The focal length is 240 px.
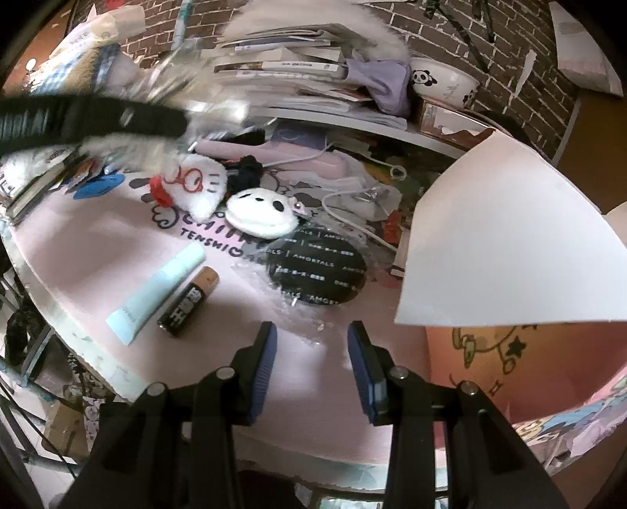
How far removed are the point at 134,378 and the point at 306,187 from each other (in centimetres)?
23.9

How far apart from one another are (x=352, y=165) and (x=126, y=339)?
29.4 centimetres

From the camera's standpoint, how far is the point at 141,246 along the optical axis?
15.0cm

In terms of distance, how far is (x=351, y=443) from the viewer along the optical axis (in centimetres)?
9.6

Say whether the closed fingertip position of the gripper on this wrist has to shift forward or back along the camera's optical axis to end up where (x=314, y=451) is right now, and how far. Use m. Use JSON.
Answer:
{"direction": "back", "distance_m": 0.038}

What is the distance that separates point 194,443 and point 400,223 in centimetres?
25.5

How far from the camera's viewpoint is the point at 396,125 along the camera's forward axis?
24.0cm

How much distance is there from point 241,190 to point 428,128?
0.775ft

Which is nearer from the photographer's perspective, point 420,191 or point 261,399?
point 261,399

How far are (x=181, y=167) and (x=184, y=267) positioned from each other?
0.090 m

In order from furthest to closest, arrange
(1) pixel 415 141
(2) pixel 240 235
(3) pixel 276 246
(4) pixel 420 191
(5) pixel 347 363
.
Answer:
(4) pixel 420 191 → (1) pixel 415 141 → (2) pixel 240 235 → (3) pixel 276 246 → (5) pixel 347 363

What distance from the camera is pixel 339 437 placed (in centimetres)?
9.8

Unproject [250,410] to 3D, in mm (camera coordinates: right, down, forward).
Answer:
(-20, 46, 64)

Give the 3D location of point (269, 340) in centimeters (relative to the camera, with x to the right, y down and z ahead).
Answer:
(-2.0, 3.4, 10.4)

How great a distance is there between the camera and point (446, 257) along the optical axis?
65 mm

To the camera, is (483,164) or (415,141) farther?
(415,141)

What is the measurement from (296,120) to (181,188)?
0.784ft

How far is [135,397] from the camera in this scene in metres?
0.084

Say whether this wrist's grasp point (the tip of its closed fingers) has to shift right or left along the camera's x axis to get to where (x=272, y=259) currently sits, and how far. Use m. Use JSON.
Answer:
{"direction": "left", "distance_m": 0.027}

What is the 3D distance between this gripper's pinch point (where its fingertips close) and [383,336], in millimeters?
49

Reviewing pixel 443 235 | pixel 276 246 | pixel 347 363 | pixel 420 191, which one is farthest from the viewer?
pixel 420 191

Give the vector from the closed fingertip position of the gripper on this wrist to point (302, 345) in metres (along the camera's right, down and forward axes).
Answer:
(-0.007, 0.009, 0.001)

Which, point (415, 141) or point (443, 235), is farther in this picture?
point (415, 141)

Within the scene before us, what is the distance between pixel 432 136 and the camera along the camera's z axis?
241 millimetres

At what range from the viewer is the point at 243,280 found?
153 millimetres

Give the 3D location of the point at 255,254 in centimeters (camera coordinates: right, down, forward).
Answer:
(-4.2, -0.8, 17.2)

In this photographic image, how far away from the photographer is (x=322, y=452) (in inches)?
3.59
